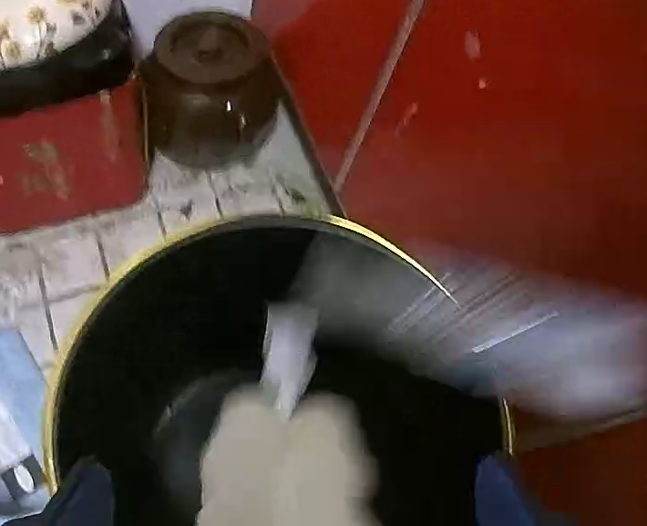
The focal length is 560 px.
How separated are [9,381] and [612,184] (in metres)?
0.718

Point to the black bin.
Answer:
[140,381]

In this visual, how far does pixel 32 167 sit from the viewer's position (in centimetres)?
65.7

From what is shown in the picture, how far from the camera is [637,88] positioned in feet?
0.961

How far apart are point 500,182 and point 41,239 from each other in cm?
66.7

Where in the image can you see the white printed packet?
(542, 335)

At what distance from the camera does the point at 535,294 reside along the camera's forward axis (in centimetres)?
43.8

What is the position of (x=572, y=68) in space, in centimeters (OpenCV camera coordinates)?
(16.9, -13.3, 33.7)

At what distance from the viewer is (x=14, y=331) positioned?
692 mm

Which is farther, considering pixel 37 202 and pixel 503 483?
pixel 37 202

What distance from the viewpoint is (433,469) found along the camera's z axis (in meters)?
0.330

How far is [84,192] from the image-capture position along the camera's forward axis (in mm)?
753

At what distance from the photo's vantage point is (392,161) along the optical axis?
608 mm

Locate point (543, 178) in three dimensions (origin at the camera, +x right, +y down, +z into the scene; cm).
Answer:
(16.6, -6.6, 39.7)

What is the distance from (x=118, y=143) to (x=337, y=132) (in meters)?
0.287

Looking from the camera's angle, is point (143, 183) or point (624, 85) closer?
point (624, 85)

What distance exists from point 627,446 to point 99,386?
1.214 feet

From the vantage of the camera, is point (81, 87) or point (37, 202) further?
point (37, 202)

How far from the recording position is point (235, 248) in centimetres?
31.7
